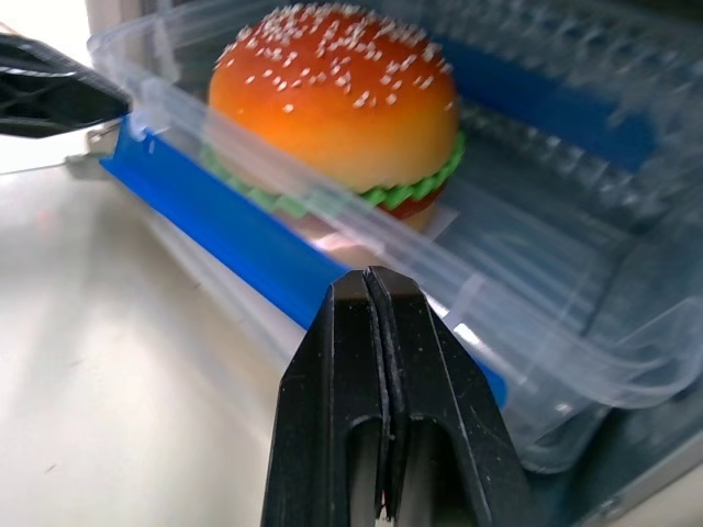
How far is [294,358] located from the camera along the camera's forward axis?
0.067 metres

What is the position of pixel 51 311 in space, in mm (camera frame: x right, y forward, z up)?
(-128, 187, -22)

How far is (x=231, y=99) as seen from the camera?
150 millimetres

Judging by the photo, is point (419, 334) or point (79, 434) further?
point (79, 434)

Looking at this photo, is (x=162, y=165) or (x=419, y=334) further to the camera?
(x=162, y=165)

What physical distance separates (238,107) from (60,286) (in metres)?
0.125

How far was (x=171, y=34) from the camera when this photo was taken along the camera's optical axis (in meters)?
0.183

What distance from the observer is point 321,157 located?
0.141m

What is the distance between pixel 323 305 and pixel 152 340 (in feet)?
0.451

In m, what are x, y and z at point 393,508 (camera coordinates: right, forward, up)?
(0.007, 0.063, -0.036)

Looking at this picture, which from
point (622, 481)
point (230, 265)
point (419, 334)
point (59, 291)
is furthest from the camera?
point (59, 291)

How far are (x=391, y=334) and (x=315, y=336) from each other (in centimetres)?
1.2

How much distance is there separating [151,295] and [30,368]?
55mm

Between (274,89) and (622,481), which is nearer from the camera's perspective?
(622,481)

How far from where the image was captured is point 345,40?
0.153 meters

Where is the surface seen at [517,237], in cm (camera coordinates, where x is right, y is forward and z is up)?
(8.6, 21.7, 1.2)

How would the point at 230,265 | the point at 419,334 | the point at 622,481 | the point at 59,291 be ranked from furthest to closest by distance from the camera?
the point at 59,291 > the point at 230,265 > the point at 622,481 > the point at 419,334

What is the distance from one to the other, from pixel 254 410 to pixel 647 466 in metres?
0.128

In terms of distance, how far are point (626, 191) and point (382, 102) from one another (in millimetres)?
146

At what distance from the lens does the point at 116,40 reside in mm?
173

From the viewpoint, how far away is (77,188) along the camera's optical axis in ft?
0.846

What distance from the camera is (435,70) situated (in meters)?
0.158

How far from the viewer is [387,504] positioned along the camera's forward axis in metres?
0.064
